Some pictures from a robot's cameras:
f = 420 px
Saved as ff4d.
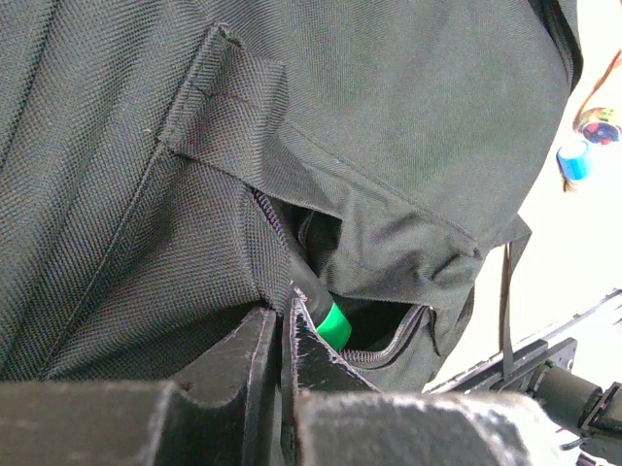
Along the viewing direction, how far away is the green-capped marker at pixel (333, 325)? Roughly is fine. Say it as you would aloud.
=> twenty-three centimetres
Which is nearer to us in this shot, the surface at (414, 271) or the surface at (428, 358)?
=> the surface at (414, 271)
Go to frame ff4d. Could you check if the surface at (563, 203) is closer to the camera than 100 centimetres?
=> yes
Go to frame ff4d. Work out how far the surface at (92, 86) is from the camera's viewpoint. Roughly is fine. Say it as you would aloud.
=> thirteen centimetres
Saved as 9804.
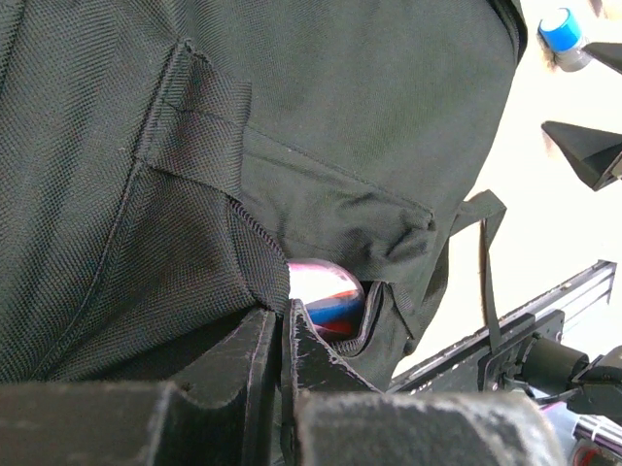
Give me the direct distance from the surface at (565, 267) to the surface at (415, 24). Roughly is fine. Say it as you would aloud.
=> forty-eight centimetres
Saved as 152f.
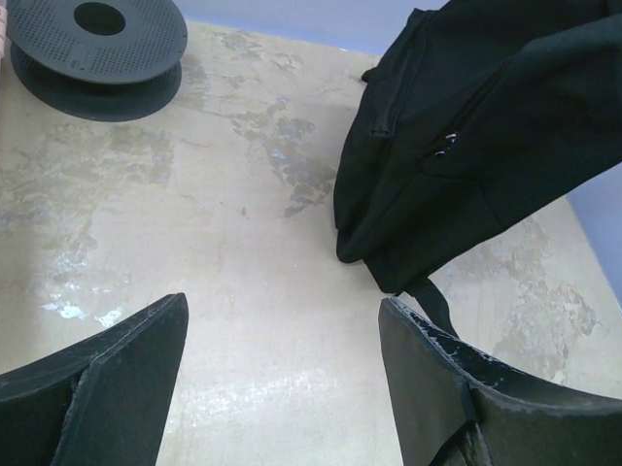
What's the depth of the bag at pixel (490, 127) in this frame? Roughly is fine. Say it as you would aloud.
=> thirty-three centimetres
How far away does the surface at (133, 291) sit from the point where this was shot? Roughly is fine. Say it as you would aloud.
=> forty-three centimetres
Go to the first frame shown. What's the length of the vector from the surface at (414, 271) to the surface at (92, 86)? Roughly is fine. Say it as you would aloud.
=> twenty centimetres
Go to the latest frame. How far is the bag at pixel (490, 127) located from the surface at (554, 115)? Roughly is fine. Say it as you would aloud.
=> four centimetres
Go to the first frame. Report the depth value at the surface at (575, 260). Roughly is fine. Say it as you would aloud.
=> fifty-three centimetres
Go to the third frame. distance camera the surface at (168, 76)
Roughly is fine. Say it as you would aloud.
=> fifty-five centimetres
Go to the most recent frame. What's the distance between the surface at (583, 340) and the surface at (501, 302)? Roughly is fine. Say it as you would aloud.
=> sixteen centimetres
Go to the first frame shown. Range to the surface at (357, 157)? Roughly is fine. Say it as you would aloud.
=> twenty-one centimetres
